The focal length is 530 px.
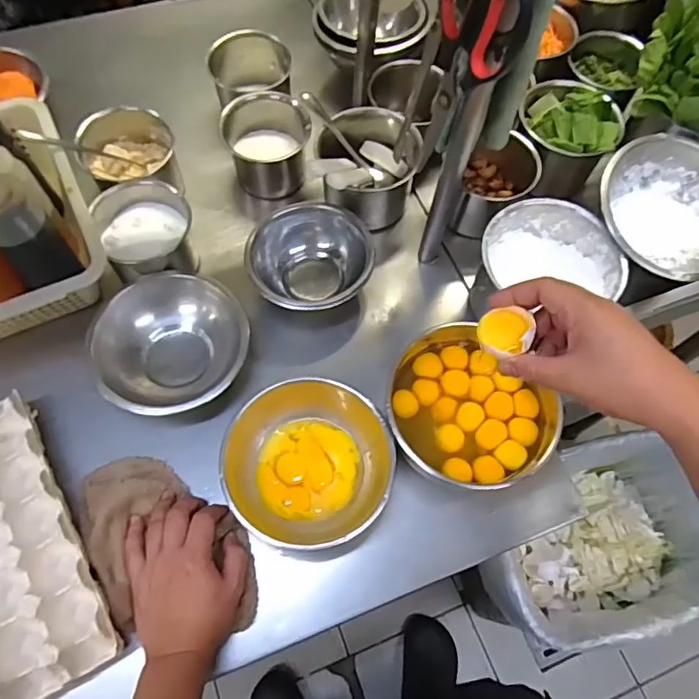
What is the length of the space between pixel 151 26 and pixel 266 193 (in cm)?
40.1

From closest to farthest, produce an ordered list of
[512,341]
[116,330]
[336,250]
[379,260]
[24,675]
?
[512,341] → [24,675] → [116,330] → [336,250] → [379,260]

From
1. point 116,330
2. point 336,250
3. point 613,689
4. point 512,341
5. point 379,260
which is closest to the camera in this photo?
point 512,341

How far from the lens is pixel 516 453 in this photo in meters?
0.55

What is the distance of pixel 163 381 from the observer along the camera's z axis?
635 mm

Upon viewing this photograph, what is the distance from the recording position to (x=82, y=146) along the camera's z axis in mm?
688

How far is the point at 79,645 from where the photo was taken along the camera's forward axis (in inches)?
18.63

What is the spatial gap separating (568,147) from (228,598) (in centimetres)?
66.2

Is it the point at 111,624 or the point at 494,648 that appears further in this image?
the point at 494,648

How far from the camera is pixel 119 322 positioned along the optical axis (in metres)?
0.60

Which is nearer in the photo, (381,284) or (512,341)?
(512,341)

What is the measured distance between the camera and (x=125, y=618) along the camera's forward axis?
50.8cm

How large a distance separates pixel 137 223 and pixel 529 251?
0.50 m

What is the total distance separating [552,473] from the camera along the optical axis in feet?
2.01

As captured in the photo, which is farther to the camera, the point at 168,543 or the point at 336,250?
the point at 336,250

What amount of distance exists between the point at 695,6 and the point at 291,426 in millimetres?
734

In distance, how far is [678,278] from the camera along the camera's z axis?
1.917 ft

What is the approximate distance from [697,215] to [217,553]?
0.68 m

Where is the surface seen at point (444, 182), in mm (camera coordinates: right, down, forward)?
(107, -189, 602)

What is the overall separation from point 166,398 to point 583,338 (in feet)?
1.47

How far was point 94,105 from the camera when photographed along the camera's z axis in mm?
876

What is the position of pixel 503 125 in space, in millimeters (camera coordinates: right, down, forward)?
(172, -249, 593)

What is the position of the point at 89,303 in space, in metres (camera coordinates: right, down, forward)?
(-0.327, -0.058, 0.671)
